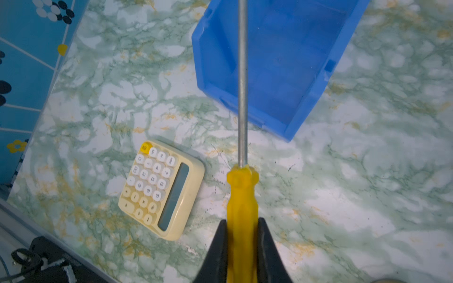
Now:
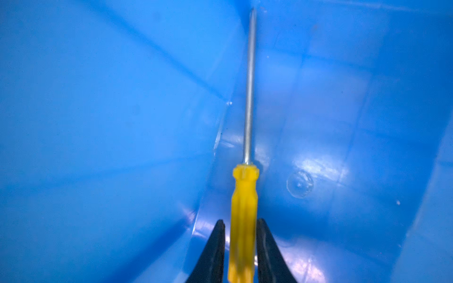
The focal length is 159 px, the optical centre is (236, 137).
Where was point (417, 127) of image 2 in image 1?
[322, 45]
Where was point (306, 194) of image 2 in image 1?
[280, 66]
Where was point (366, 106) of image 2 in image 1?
[307, 36]
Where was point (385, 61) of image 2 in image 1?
[316, 22]
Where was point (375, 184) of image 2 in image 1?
[305, 63]
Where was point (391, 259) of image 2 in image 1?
[306, 89]
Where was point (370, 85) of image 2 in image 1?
[310, 29]
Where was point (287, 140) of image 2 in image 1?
[277, 46]
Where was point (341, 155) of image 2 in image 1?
[295, 52]
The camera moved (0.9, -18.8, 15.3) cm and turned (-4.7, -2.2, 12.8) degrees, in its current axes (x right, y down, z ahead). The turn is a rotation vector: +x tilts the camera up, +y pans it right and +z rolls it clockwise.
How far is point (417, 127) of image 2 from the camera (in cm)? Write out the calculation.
Same point in image 1: (322, 45)
Lens distortion: small, but non-square pixels can throw off triangulation
Depth ≈ 9.3 cm
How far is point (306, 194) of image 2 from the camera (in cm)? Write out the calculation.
Same point in image 1: (280, 66)
Lens distortion: small, but non-square pixels can throw off triangulation
Depth ≈ 10.8 cm
